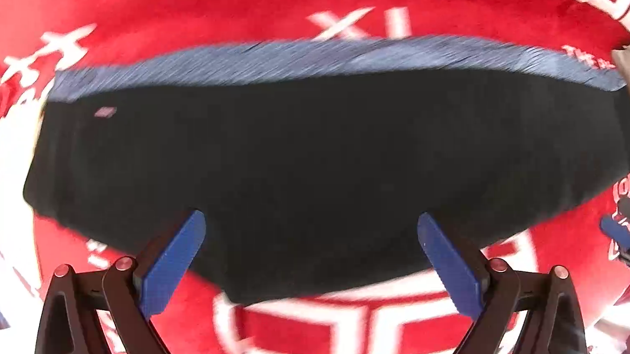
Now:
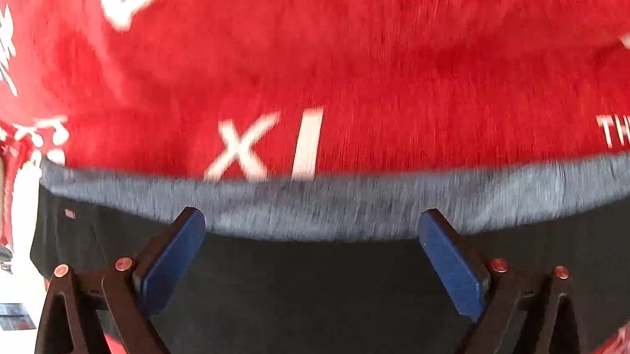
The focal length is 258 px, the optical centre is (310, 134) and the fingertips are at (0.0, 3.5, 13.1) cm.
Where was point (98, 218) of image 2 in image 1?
[146, 105]
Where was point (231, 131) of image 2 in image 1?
[326, 16]
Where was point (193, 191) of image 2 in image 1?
[301, 48]
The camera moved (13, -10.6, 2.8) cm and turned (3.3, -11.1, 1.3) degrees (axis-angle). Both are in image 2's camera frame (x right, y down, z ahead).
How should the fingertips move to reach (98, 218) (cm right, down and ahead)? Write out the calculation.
In image 1: (146, 105)
Lens distortion: too large to triangulate
Estimated depth ≈ 20.6 cm
Right of the camera ≈ -24.2 cm
Down from the camera ≈ 9.6 cm
From the fingertips = (right, down, depth) − fingertips = (-24.2, 9.6, 20.6) − (0.0, 3.5, 13.1) = (-24.2, 6.1, 7.5) cm
Between the fingers? no
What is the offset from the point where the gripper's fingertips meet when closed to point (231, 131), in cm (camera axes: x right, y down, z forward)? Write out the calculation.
In image 1: (326, 16)
Lens distortion: small
Without the rotation = (326, 16) rotated by (-3.3, 11.1, -1.3) degrees = (374, 29)
Disparity in x = 374 − 231 = 143 px
Pixels from centre = 374 − 310 = 64 px
Depth = (focal length × move right − pixels from centre × move ahead) ÷ disparity = (258 × 13 − 64 × 2.8) ÷ 143 = (3354 − 179.2) ÷ 143 = 3174.8 ÷ 143 = 22.2 cm
Right of the camera ≈ -7.0 cm
Down from the camera ≈ -0.3 cm
From the fingertips = (right, down, depth) − fingertips = (-7.0, -0.3, 22.2) − (0.0, 3.5, 13.1) = (-7.0, -3.8, 9.1) cm
Between the fingers? no
